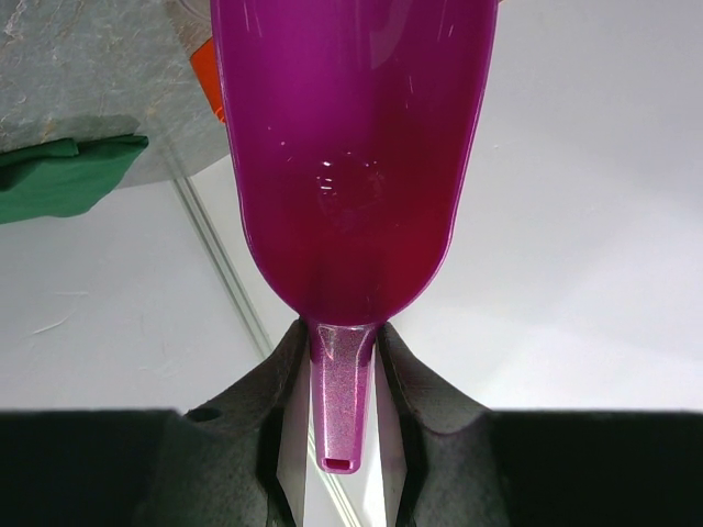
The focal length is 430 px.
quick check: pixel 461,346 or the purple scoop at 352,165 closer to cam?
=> purple scoop at 352,165
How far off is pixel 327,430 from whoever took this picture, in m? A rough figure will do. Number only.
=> 0.15
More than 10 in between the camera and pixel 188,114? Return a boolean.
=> True
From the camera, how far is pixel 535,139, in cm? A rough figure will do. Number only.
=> 65
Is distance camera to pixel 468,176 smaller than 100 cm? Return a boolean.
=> True
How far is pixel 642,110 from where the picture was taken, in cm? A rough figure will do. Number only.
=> 59
